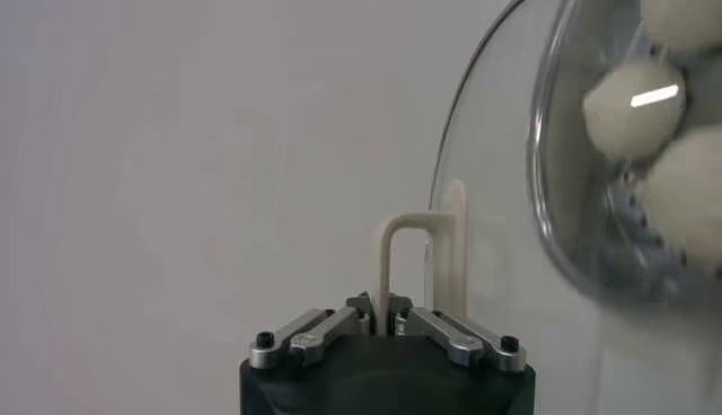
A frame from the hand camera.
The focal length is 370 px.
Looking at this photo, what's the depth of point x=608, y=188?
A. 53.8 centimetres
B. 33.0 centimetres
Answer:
B. 33.0 centimetres
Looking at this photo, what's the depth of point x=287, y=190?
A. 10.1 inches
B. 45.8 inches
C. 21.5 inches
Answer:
C. 21.5 inches
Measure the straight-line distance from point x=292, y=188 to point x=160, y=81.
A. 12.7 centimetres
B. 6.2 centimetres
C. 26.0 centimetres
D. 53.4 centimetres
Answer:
C. 26.0 centimetres
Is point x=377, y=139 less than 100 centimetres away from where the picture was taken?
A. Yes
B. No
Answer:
A. Yes
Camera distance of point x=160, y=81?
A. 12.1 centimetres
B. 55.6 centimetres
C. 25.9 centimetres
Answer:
B. 55.6 centimetres
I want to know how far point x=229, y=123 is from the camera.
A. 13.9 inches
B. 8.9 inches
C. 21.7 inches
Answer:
C. 21.7 inches
